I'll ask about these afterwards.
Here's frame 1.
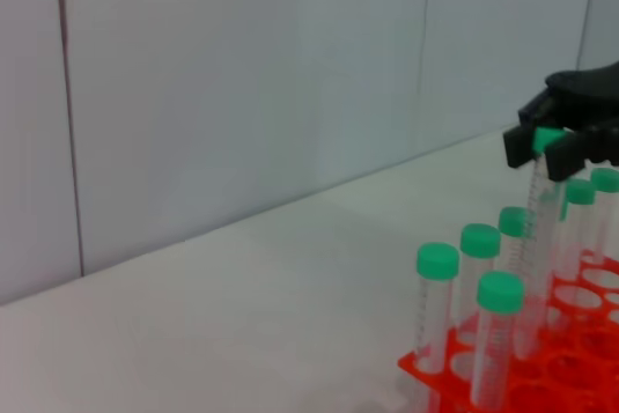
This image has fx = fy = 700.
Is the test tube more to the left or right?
Right

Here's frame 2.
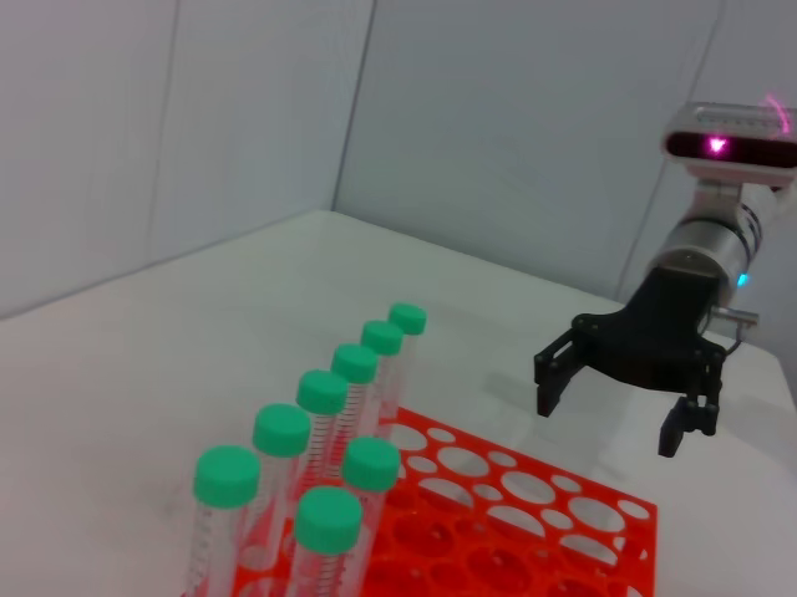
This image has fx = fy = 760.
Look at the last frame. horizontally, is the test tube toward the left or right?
Left

